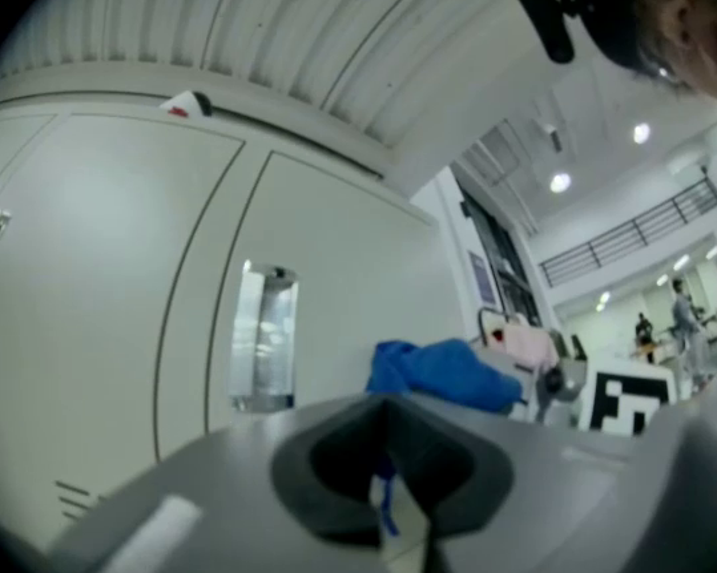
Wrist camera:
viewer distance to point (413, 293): 0.231 m
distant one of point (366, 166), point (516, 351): point (366, 166)
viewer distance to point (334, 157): 1.059 m
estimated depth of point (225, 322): 0.124 m
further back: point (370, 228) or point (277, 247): point (370, 228)
